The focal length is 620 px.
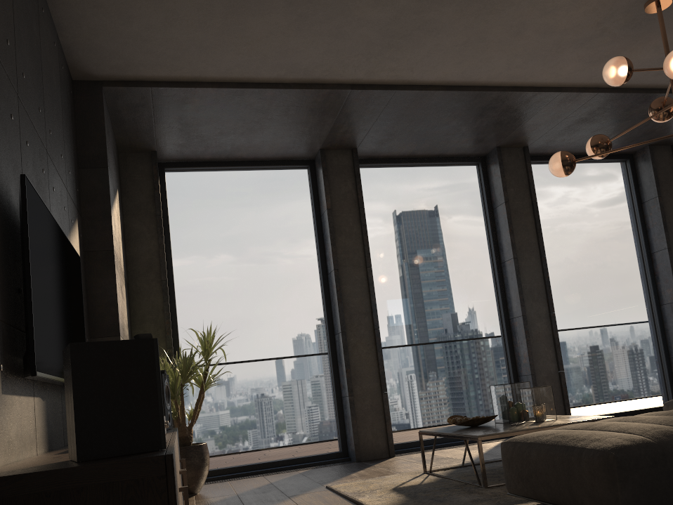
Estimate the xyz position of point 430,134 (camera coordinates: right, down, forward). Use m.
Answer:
(0.91, -1.13, 6.14)

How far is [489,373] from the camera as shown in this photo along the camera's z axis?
6350 millimetres

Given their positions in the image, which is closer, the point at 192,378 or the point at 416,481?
the point at 416,481

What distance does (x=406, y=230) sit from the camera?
6.51m

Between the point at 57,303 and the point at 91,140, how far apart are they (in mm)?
2170

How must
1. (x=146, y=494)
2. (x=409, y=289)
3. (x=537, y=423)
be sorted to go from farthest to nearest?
(x=409, y=289) > (x=537, y=423) > (x=146, y=494)

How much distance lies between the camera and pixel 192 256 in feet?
19.4

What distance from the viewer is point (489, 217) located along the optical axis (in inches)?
265

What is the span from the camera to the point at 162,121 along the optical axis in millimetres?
5225

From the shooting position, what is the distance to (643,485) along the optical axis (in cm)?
220

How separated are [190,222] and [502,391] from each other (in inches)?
133

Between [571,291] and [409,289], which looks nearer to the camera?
[409,289]

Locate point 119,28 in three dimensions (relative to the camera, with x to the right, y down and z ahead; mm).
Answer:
(-1359, -1392, 4035)

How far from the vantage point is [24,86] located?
9.26 ft

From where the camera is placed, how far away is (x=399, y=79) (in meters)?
5.11

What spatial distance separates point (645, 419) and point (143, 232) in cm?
433

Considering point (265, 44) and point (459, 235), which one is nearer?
point (265, 44)

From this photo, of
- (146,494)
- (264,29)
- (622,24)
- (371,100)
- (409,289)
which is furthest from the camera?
(409,289)

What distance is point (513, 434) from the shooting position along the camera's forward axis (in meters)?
3.52

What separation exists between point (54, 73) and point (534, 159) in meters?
5.09

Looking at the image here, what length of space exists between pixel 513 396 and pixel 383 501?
1222 mm

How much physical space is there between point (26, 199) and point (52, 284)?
463 millimetres

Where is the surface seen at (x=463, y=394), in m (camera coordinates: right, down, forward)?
(1.30, 1.45, 6.23)
